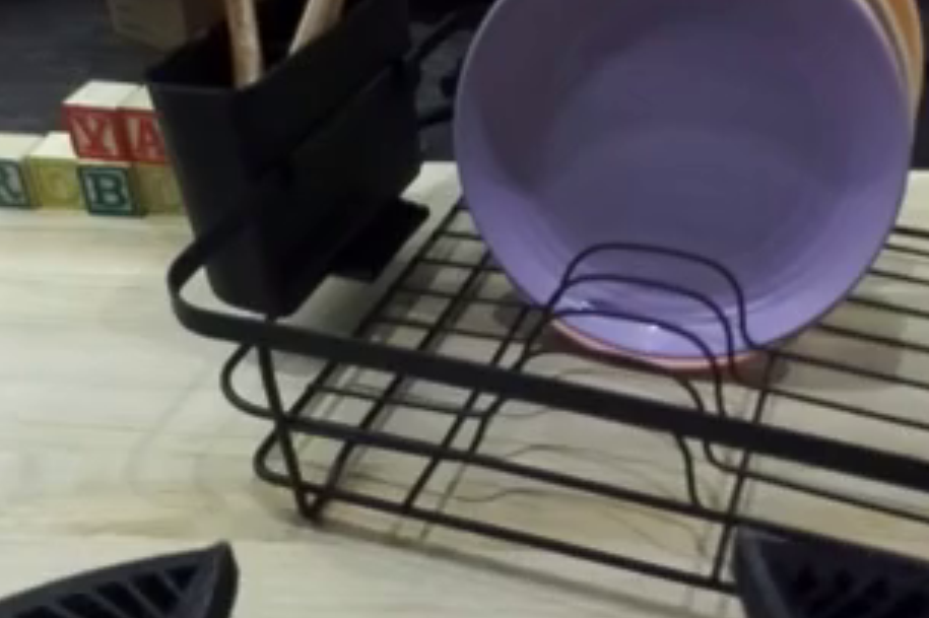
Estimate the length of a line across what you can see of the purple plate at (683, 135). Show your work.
Actual size ≈ 17.3 cm
Opposite edges: (455, 146), (909, 146)
Apparent size = 909 - 455 = 454 px
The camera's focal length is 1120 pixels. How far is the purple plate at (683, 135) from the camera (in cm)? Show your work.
Depth = focal length × actual size / apparent size = 1120 × 17.3 / 454 = 42.7 cm
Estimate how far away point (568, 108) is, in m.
0.448
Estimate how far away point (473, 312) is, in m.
0.518
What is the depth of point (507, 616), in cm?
37.5
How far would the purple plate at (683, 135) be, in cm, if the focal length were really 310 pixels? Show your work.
Depth = focal length × actual size / apparent size = 310 × 17.3 / 454 = 11.8 cm
